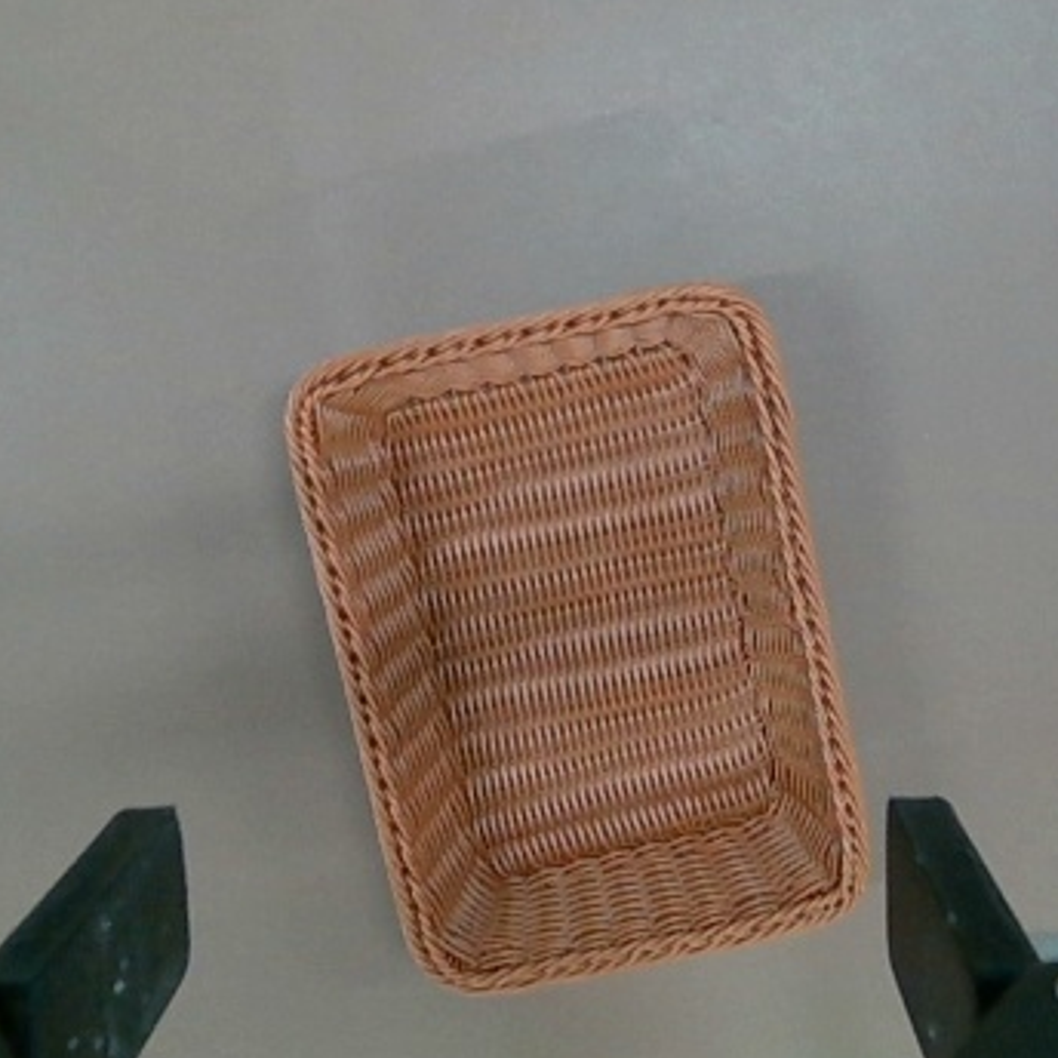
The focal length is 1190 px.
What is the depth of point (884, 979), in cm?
68.0
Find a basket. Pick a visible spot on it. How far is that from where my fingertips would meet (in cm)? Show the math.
Where the fingertips would meet: pixel (537, 822), depth ≈ 16.4 cm
Basket: pixel (558, 521), depth ≈ 65.0 cm
Ahead = object depth − fingertip depth = 65.0 − 16.4 = 48.6 cm
Right of the fingertips ≈ -2.1 cm
Down from the fingertips ≈ 1.2 cm
Distance = √(ahead² + right² + down²) = √(48.6² + (-2.1)² + 1.2²) = 48.7 cm
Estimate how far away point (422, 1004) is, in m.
0.682
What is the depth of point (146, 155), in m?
0.631
